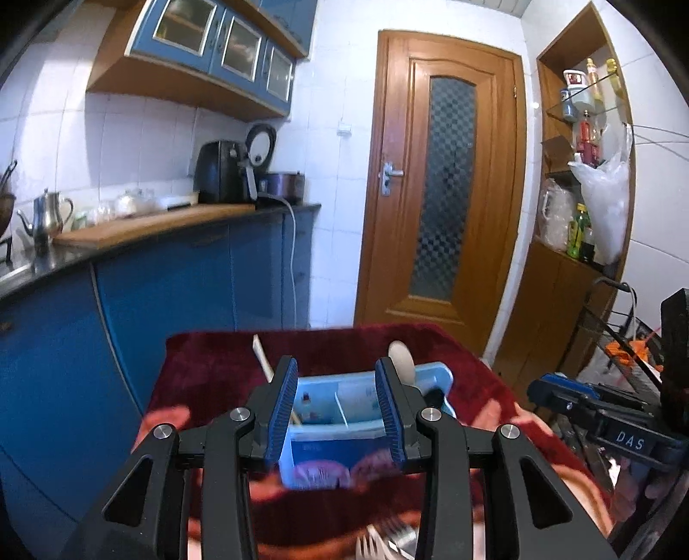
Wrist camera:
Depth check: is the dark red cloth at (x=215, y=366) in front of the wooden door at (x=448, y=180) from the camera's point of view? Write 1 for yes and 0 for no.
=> 1
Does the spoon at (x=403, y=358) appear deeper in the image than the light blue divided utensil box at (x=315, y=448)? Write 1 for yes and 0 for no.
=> 1
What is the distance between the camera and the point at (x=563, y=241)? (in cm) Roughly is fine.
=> Close to 85 cm.
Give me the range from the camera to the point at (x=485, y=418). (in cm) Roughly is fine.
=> 34 cm, roughly.
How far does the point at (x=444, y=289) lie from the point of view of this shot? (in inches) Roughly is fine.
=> I'd estimate 57 in.
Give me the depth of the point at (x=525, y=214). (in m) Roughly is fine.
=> Around 1.15 m.
